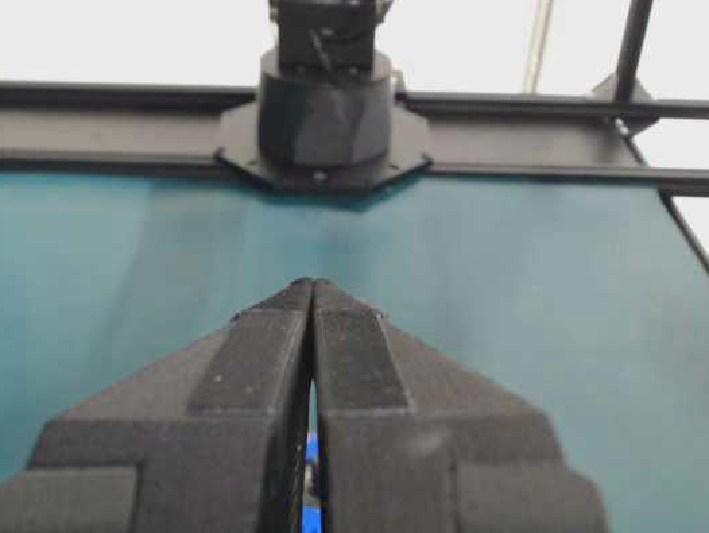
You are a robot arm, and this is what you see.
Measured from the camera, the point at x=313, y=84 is 0.73 m away.
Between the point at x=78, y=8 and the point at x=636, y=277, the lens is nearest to the point at x=636, y=277.
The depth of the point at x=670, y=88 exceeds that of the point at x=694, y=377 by 0.48 m.
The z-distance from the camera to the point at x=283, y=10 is 0.70 m.
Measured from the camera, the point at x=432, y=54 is 1.72 m away.
